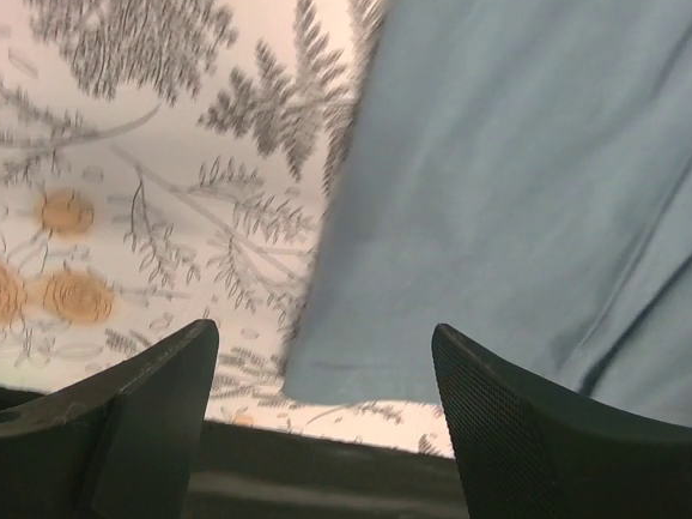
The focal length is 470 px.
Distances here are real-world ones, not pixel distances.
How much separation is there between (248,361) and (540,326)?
0.141 meters

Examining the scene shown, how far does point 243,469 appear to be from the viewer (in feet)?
0.864

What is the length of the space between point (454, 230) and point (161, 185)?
0.379ft

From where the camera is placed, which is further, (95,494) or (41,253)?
(41,253)

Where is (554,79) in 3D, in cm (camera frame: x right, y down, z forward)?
(7.2, -6.2, 16.6)

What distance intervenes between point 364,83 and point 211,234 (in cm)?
8.0

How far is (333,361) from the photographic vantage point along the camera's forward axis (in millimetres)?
224

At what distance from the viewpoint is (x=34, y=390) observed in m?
0.214

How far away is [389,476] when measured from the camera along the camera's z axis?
282 millimetres

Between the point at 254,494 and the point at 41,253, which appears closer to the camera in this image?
the point at 41,253

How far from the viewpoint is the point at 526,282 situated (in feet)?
0.698

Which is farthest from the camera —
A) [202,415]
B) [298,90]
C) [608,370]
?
[608,370]

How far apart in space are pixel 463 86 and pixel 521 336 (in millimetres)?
126

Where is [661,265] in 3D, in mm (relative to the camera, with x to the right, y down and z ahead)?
(143, 3, 217)

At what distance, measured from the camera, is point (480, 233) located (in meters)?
0.196

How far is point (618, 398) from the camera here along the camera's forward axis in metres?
0.265

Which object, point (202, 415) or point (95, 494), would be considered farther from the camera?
point (202, 415)

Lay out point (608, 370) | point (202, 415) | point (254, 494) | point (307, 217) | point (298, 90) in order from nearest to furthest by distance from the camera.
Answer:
point (202, 415) → point (298, 90) → point (307, 217) → point (608, 370) → point (254, 494)

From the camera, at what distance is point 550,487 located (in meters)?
0.071

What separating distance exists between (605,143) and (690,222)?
0.062 m

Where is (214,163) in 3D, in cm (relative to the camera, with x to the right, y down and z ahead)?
(-4.7, -3.4, 16.7)

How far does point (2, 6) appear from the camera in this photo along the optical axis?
13.5cm

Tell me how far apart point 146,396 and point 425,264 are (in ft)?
0.442
